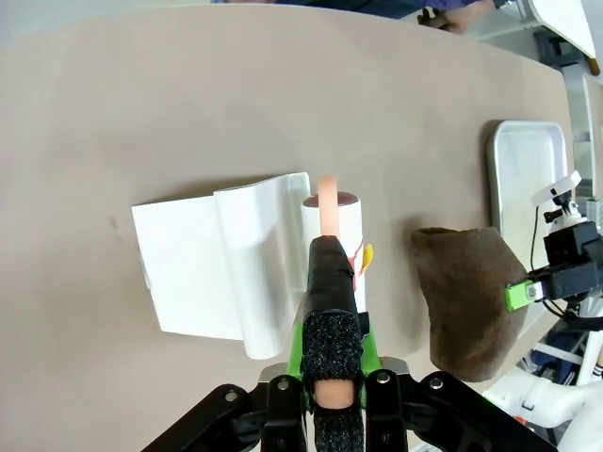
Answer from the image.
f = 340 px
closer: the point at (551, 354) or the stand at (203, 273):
The stand at (203, 273)
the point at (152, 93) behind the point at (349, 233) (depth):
4 centimeters
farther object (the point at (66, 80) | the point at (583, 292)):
The point at (583, 292)
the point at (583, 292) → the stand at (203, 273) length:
37 centimeters
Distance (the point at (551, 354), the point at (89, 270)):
242 centimeters
